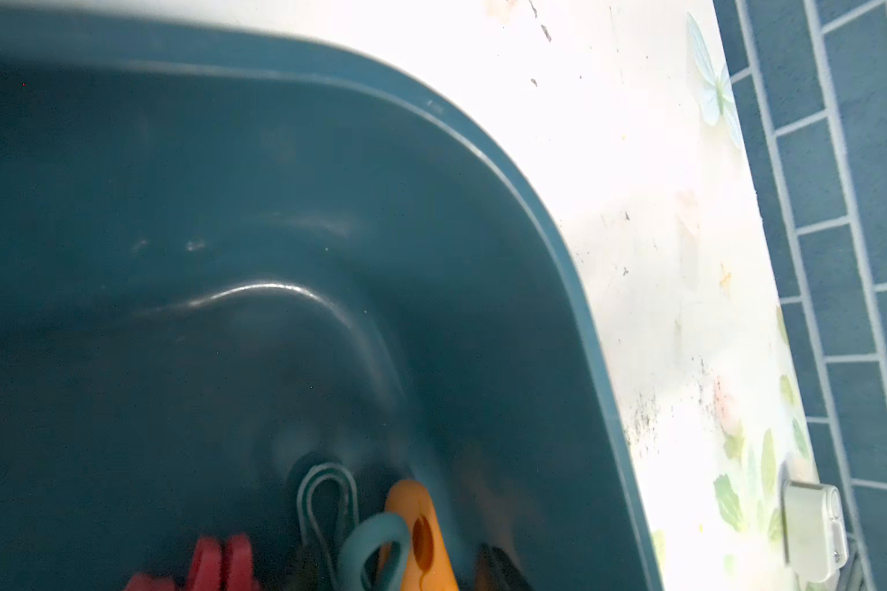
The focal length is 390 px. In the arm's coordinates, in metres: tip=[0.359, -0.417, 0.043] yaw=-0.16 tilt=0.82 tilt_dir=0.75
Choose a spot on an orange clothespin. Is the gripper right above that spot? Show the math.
Orange clothespin: pixel (428, 588)
Where the gripper would land: (395, 550)
Gap right in the picture ≈ -0.004 m
Gap up in the picture ≈ -0.001 m
Picture right, in the arm's axes = (cos(yaw), sin(yaw)) = (cos(-0.16), sin(-0.16)) = (0.987, -0.159)
Picture up, in the arm's axes = (-sin(yaw), cos(yaw)) = (0.159, 0.987)
Move = gap right × picture right + gap up × picture up = -0.004 × (0.987, -0.159) + (-0.001) × (0.159, 0.987) = (-0.004, 0.000) m
Target = tip + move = (0.359, -0.417) + (-0.004, 0.000) = (0.355, -0.417) m
Distance to move = √((-0.004)² + 0.000²) = 0.004 m
Lined up (within 0.02 m)? 0.004 < 0.02, so yes
